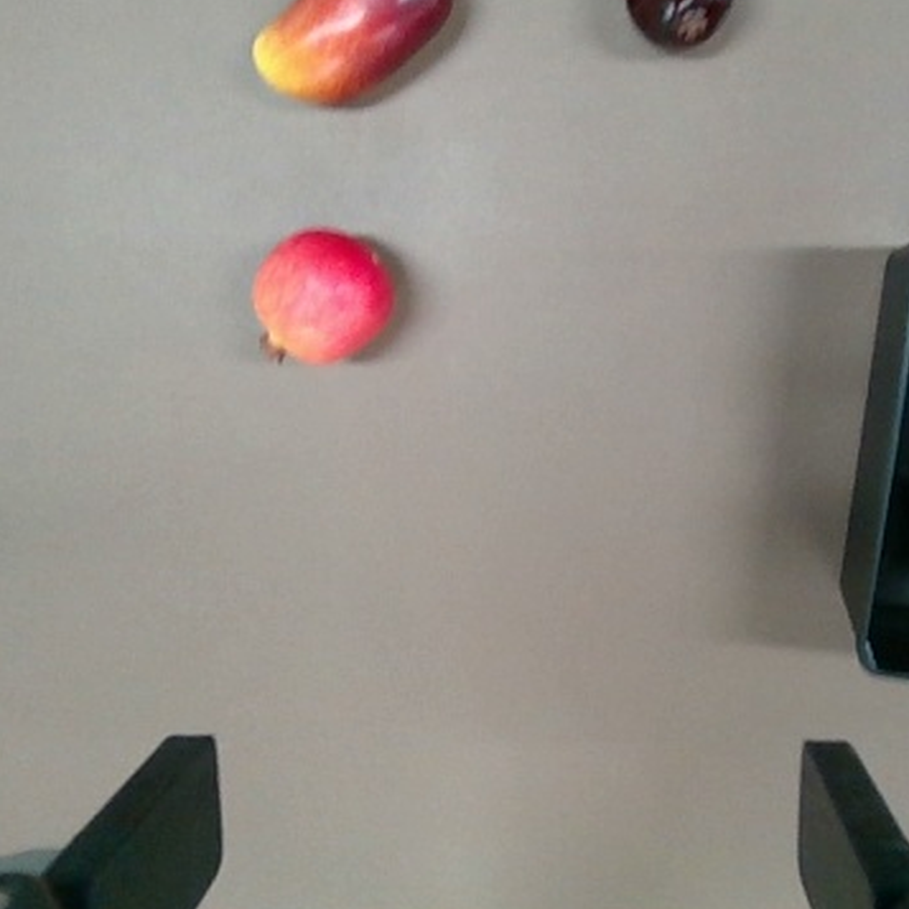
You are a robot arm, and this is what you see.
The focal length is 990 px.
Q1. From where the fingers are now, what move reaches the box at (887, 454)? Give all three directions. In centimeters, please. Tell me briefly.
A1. 17.9 cm right, 1.1 cm up and 36.6 cm forward.

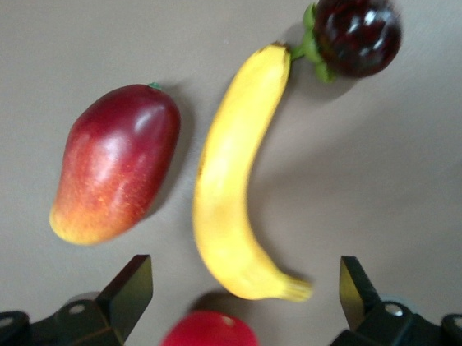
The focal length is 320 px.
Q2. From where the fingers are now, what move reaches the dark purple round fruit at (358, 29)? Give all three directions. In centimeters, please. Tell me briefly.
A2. 6.5 cm right, 13.2 cm up and 3.6 cm forward.

